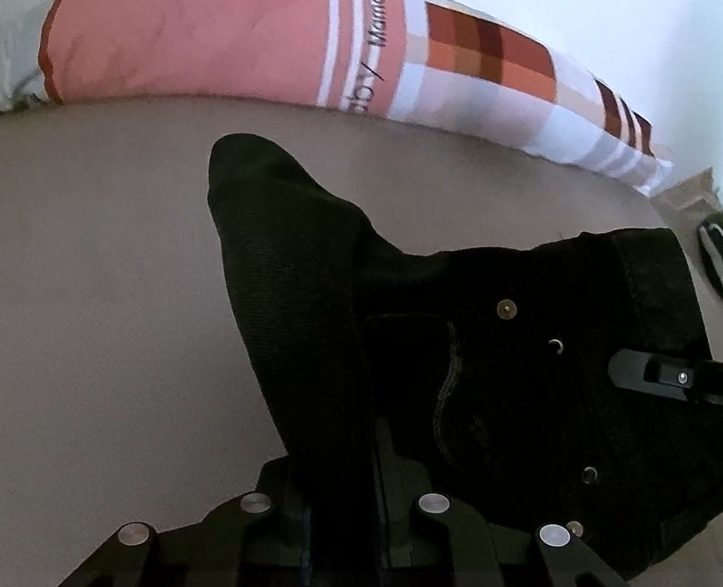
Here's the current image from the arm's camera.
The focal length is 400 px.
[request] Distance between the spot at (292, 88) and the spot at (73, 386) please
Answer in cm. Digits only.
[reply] 32.4
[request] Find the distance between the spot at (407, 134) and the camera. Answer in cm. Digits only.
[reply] 40.7
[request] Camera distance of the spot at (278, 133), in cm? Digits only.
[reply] 33.9
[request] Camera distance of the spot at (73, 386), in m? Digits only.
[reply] 0.158
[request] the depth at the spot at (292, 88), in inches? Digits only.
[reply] 13.8
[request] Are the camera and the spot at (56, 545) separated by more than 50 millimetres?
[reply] Yes.
